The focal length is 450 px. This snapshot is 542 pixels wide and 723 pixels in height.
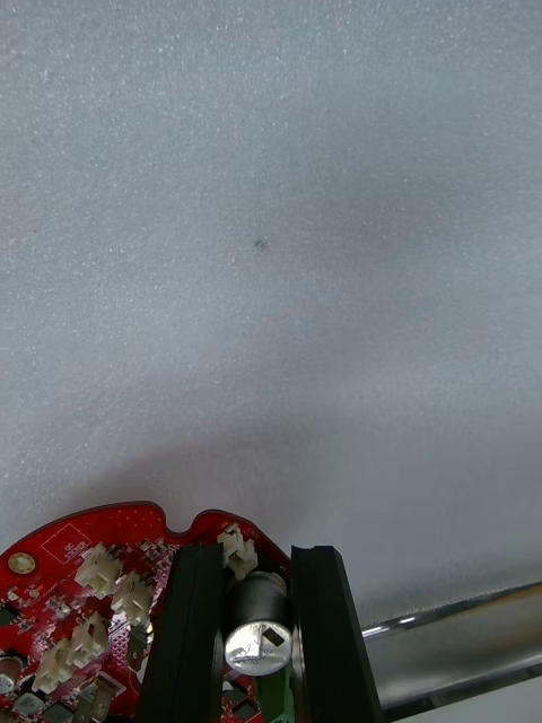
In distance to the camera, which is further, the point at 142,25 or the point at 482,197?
the point at 482,197

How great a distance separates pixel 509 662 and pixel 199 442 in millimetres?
146

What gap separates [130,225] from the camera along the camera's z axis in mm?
105

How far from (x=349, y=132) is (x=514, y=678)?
19.5cm

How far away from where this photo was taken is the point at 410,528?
162mm

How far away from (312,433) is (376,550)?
0.061m

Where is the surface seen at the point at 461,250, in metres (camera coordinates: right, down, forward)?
(0.056, -0.028, 0.124)

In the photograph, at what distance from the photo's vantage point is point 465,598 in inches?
7.20

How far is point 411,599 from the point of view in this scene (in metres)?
0.177

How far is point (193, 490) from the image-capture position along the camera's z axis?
0.136 meters

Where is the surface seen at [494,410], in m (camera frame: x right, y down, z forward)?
(0.078, 0.020, 0.148)

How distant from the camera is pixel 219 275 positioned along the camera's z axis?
113mm

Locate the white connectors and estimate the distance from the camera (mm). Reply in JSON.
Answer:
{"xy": [101, 565], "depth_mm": 111}

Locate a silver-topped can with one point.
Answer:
[256, 646]

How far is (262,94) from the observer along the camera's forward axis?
0.100 m

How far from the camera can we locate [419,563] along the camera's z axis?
0.170m

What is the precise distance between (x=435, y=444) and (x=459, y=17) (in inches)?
4.69

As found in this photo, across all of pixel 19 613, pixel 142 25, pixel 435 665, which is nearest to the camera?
pixel 142 25

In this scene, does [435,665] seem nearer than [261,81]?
No
